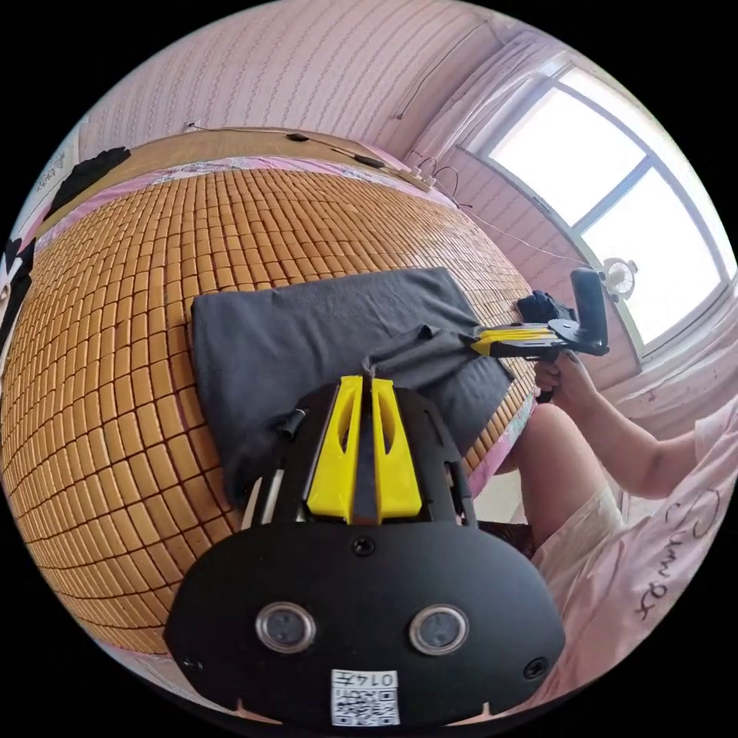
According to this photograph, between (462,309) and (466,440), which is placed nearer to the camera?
(466,440)

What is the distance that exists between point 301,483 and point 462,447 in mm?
328

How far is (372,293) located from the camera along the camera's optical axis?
39.1cm

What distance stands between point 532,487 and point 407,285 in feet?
1.994

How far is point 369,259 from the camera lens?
45.6 centimetres

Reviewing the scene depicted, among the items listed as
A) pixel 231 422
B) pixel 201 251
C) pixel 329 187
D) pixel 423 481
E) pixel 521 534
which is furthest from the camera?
pixel 329 187

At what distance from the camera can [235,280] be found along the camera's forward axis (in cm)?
29.5

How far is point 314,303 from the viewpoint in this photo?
32.9 cm

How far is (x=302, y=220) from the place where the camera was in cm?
42.7

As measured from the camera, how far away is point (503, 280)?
33.33 inches

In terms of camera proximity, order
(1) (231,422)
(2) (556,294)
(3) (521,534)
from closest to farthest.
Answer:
(1) (231,422) < (3) (521,534) < (2) (556,294)

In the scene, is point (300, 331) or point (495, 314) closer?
point (300, 331)

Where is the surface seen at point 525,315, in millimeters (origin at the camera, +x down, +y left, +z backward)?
(-235, -606, -704)

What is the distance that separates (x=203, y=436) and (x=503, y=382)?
571 mm

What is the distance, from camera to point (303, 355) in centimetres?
28.6

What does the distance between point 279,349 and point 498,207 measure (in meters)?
2.315

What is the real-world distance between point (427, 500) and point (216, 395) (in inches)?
9.77

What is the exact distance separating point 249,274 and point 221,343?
15.1 cm

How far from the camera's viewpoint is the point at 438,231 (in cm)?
74.0

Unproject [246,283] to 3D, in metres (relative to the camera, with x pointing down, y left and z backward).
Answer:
(-0.151, 0.204, -0.302)

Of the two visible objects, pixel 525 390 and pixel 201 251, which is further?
pixel 525 390

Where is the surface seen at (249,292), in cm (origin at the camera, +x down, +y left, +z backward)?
(-12.5, 18.3, -28.2)

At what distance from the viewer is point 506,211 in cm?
139.6
